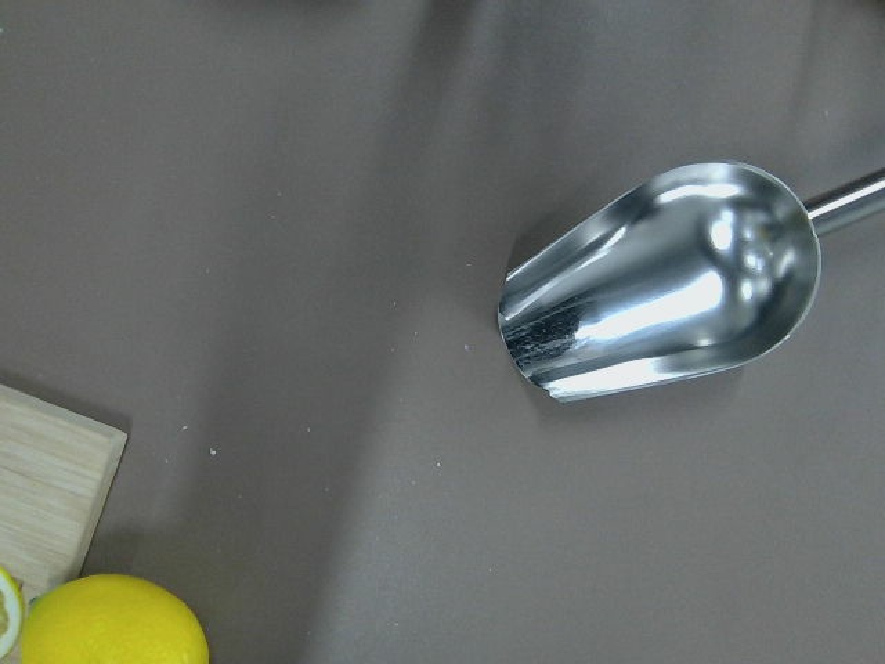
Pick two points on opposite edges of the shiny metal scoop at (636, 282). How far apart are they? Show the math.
Actual span ≈ 15.1 cm
Opposite edges: (498, 310), (819, 245)
Span in the image = √((819 - 498)² + (310 - 245)²) = 328 px
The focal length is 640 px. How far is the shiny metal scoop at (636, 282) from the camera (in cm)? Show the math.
Depth = focal length × actual span / span in the image = 640 × 15.1 / 328 = 29.5 cm
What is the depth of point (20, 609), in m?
0.32
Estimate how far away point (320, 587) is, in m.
0.33
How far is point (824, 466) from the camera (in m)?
0.33
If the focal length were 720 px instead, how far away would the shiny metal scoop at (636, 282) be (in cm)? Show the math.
Depth = focal length × actual span / span in the image = 720 × 15.1 / 328 = 33.1 cm
